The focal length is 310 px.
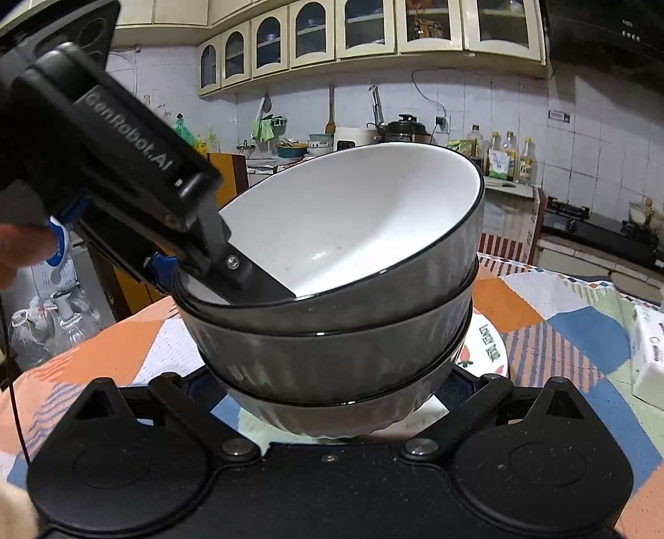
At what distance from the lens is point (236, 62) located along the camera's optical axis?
5.518ft

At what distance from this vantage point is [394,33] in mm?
1073

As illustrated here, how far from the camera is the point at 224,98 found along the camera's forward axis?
6.837 ft

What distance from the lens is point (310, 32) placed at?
4.305ft

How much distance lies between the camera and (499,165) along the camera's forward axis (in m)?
1.238

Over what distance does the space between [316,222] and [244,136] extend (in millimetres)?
2477

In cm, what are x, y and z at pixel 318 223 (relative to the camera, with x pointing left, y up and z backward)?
(0.5, 3.2, -15.0)

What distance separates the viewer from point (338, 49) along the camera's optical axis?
1262mm

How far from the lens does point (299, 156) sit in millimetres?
1802

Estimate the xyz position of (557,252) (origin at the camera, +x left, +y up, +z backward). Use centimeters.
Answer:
(-89.5, 14.6, -96.1)

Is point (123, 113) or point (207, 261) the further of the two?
point (207, 261)

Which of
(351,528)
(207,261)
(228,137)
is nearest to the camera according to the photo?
(351,528)

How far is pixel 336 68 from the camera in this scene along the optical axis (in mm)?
1462

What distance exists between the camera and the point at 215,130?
2.186m

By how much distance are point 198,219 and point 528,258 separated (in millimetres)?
1272

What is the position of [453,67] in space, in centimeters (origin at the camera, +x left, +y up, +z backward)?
(-64.4, 114.1, -118.9)

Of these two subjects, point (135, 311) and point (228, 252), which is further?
point (135, 311)

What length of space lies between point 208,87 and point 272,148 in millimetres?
759

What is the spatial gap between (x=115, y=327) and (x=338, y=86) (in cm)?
186.0

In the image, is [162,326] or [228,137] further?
[228,137]

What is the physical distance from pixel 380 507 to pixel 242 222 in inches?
5.10

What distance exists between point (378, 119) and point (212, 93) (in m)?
1.360

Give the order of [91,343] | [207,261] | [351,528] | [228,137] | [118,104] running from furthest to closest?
[228,137] > [91,343] > [207,261] > [118,104] > [351,528]
